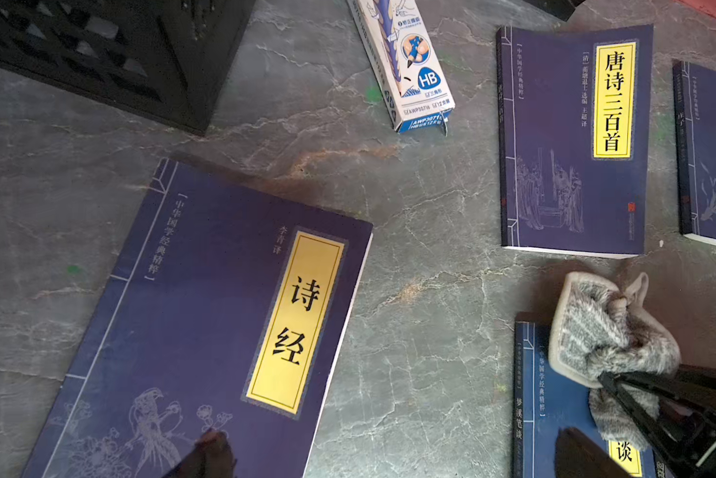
Q1. What's the z-distance of the dark blue book at [214, 334] from the camera?
(1) 18.0 centimetres (2) 37.3 centimetres (3) 25.9 centimetres (4) 53.7 centimetres
A1. (1) 18.0 centimetres

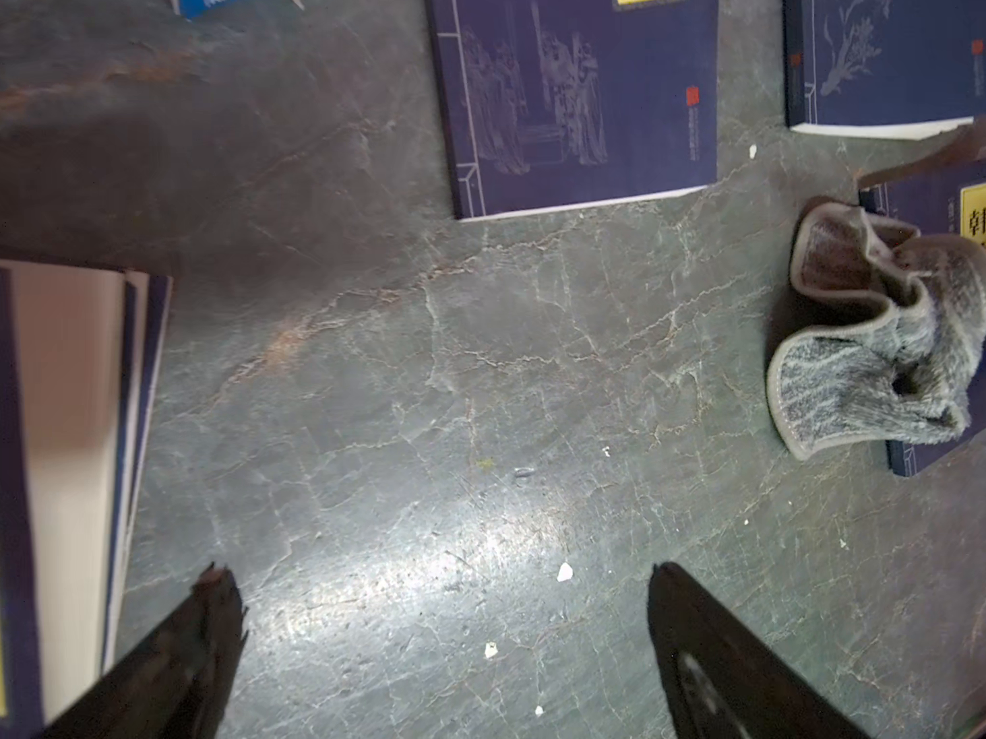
Q2. What's the z-distance of the dark blue book at [965, 198] from the camera?
(1) 16.2 centimetres (2) 29.8 centimetres
A2. (2) 29.8 centimetres

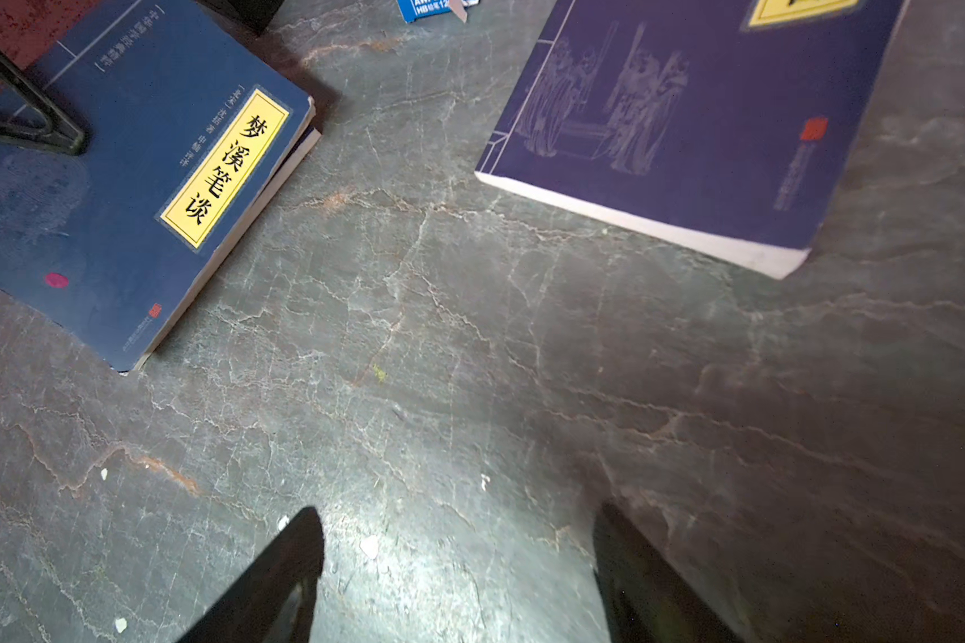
Q3. What's the z-distance of the book at [678, 125] from the camera?
(1) 28.6 centimetres (2) 15.1 centimetres (3) 54.0 centimetres
A3. (2) 15.1 centimetres

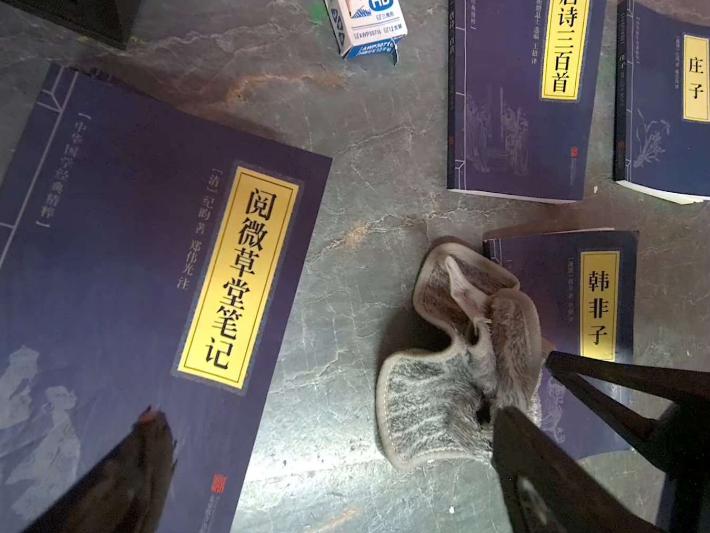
Q4. What's the z-distance of the grey fluffy cloth at [433, 387] from the camera?
(1) 51.6 centimetres (2) 25.2 centimetres
A4. (2) 25.2 centimetres

